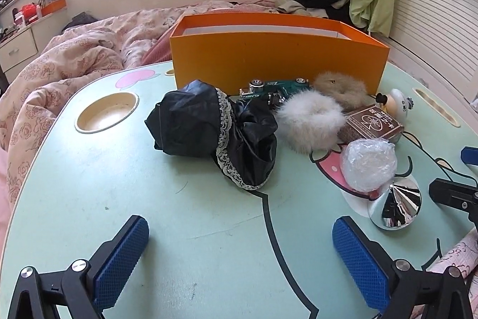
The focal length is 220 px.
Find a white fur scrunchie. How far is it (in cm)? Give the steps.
Pixel: (311, 120)
Edges: (279, 108), (337, 135)
Span in the image = sqrt((337 - 279)^2 + (135 - 108)^2) = 64 px
Real span ≈ 4.6 cm
Depth = focal length * real span / span in the image = 220 * 4.6 / 64 = 15.8 cm
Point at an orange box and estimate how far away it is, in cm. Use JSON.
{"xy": [227, 49], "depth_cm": 17.8}
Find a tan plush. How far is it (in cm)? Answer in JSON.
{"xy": [348, 91], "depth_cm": 17.8}
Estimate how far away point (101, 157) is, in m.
0.155
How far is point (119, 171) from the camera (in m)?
0.144
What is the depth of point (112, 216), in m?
0.118
